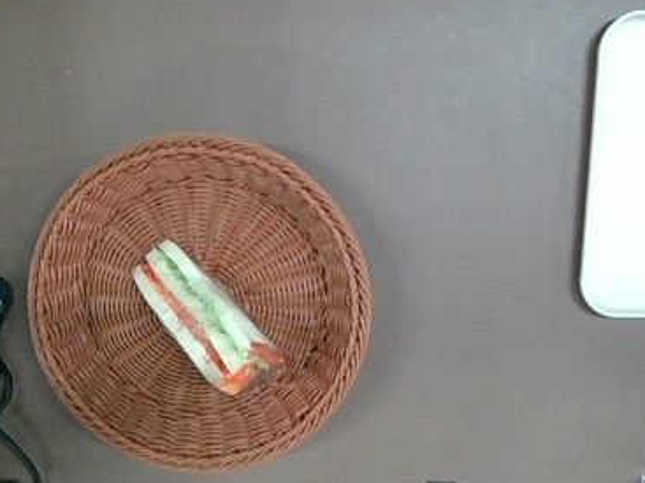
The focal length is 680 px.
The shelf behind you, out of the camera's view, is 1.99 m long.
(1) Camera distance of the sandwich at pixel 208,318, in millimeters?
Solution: 539mm.
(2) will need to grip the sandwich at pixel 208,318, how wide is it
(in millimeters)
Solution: 54mm.
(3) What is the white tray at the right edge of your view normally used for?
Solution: carrying or serving things
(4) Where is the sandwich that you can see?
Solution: in the wicker basket
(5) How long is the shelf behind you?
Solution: 1.99 m
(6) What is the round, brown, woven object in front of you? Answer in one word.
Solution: basket
